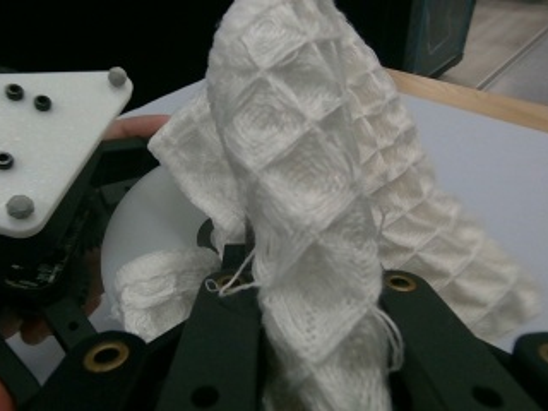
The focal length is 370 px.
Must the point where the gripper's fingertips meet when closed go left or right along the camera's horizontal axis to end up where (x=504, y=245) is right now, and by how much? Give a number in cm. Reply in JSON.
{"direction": "right", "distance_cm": 16.5}

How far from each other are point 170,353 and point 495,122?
43.2cm

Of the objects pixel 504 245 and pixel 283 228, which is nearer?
pixel 283 228

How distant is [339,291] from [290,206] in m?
0.017

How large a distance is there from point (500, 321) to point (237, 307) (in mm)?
118

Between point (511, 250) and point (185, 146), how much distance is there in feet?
0.866

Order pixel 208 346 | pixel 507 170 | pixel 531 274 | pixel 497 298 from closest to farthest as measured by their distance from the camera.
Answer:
pixel 208 346 < pixel 497 298 < pixel 531 274 < pixel 507 170

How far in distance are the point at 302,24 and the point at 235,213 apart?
0.161ft

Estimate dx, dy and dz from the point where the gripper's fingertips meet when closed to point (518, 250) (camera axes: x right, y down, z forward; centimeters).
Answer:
(17.2, 2.7, 16.3)

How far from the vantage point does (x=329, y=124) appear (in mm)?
69

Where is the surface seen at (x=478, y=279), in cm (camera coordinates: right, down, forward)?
(7.8, 2.8, 14.3)

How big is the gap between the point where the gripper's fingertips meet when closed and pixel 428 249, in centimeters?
6.4

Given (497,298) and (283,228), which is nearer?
(283,228)

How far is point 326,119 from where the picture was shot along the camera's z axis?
0.069 m

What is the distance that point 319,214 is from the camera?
0.066 meters

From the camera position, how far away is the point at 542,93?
1.646m

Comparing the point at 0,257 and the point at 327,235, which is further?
the point at 0,257

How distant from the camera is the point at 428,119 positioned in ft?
1.370

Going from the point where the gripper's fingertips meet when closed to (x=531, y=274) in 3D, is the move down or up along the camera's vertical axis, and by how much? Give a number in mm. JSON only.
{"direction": "down", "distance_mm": 41}

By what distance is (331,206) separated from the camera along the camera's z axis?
2.62 inches

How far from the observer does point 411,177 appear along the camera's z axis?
0.500 ft

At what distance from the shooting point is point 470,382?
0.053 metres

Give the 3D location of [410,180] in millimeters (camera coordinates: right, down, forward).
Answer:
(55, -10, 152)

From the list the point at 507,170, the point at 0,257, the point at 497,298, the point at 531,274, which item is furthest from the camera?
the point at 507,170

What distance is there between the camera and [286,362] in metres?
0.065

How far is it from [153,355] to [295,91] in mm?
54

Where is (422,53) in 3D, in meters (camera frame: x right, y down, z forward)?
(0.621, -0.637, 1.575)
